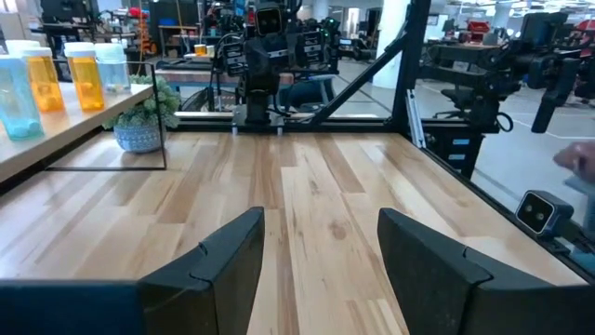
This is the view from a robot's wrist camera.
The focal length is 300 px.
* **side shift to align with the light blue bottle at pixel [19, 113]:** 23 cm left.
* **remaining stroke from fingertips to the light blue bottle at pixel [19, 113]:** 14 cm.
